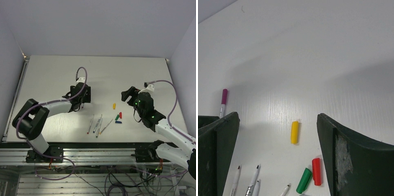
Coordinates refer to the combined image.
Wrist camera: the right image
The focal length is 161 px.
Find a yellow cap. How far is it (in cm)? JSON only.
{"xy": [294, 131], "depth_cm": 29.9}
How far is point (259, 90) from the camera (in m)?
0.38
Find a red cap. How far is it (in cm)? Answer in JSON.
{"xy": [316, 172], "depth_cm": 26.0}
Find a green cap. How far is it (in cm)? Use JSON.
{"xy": [304, 179], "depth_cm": 26.5}
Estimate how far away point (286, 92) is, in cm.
34.1
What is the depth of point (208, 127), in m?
0.11
